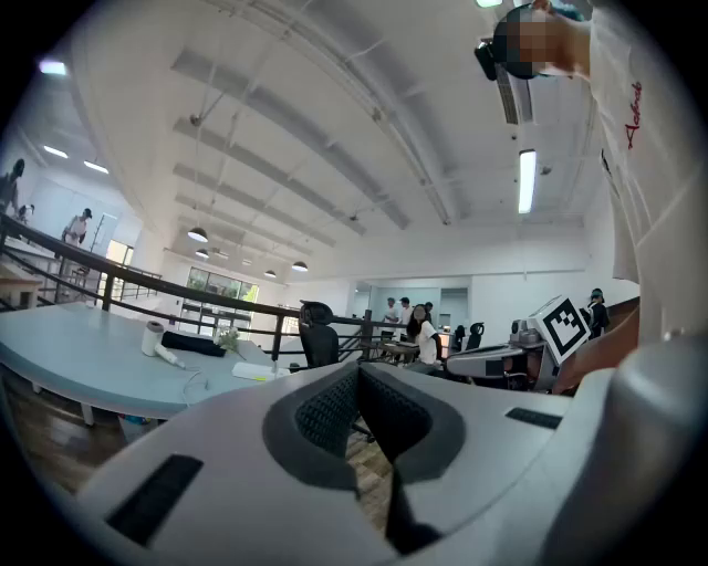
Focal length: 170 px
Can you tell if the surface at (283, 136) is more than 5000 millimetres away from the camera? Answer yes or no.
No
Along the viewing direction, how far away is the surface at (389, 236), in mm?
The surface at (389, 236) sits about 4677 millimetres away.
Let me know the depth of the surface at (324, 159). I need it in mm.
I'd estimate 2458 millimetres.
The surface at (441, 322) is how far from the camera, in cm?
484.6 centimetres, roughly.
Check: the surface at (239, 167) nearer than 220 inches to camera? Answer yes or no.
Yes
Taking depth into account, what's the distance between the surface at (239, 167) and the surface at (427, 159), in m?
roughly 3.877 metres
